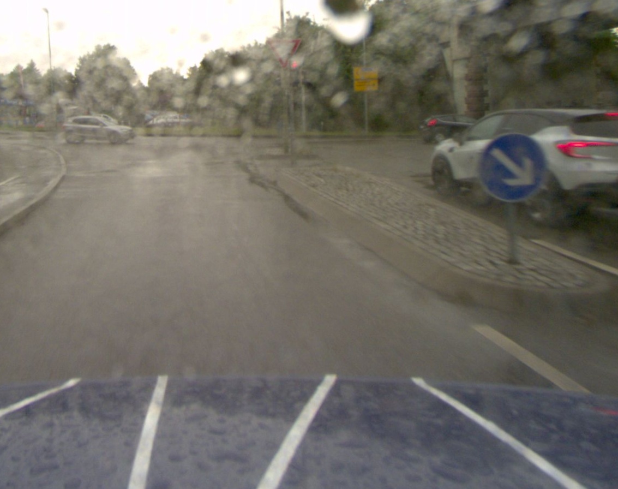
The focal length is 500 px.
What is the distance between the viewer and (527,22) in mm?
33095

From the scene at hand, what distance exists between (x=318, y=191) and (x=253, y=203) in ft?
4.42

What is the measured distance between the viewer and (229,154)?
20.4 meters

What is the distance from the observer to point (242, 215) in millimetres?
8659

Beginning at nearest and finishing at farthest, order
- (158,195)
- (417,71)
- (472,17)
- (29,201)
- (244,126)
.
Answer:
1. (29,201)
2. (158,195)
3. (472,17)
4. (417,71)
5. (244,126)

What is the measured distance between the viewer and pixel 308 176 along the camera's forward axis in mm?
12512

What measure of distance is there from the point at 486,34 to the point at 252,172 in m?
29.5

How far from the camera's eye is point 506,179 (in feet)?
15.7

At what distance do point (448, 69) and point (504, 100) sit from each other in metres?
4.79

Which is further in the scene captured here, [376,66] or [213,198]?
[376,66]

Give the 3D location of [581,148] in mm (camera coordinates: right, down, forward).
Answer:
(3137, -1253, 7074)

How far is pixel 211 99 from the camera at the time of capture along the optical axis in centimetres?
5533

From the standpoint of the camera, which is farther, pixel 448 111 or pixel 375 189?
pixel 448 111

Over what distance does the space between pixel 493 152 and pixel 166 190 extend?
636cm

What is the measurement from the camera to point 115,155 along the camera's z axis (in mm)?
18665

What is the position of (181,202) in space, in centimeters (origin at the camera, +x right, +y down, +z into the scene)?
(-251, -75, 970)

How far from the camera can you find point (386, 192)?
10.3m

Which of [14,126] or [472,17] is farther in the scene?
[14,126]

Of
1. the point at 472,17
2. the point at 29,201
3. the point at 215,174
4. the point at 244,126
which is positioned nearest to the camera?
the point at 29,201

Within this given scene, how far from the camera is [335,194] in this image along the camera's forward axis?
9947mm

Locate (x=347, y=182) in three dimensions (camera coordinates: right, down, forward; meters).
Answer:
(0.74, -1.37, 11.51)

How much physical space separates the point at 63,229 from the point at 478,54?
35.9 m

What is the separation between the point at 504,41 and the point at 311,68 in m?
13.4
